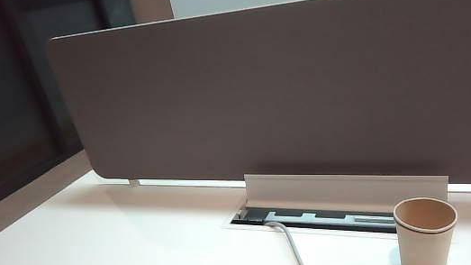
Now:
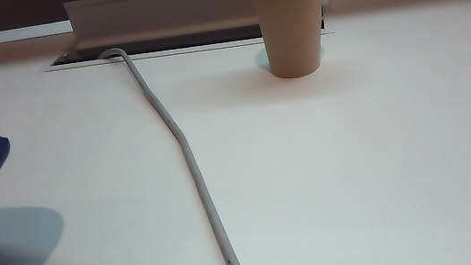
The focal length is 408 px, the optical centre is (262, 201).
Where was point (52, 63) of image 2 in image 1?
[231, 220]
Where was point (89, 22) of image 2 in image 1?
[260, 189]
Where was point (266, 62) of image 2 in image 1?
[398, 264]
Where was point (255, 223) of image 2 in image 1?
out of view
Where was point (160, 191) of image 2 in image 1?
out of view
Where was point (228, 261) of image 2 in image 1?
out of view
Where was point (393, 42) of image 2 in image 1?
out of view
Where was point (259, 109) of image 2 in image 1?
out of view
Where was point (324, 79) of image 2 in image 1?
out of view
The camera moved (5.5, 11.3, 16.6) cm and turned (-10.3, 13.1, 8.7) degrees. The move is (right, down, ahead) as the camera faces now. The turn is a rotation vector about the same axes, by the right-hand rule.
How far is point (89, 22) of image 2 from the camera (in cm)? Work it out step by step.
Match in image 1: (260, 189)
Lens distortion: small
With the camera's turn undone = (260, 189) rotated by (10.3, -13.1, -8.7) degrees = (156, 121)
Parallax in y = 121 − 22 = 99 px
Pixels from centre = 121 − 201 = -80 px
Depth = (focal length × move down − pixels from centre × move ahead) ÷ parallax = (408 × 11.3 − (-80) × 16.6) ÷ 99 = (4610.4 − (-1328)) ÷ 99 = 5938.4 ÷ 99 = 60.0 cm
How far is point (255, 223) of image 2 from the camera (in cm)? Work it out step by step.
Match in image 1: out of view, so can't triangulate
Depth by eye ≈ 26.6 cm
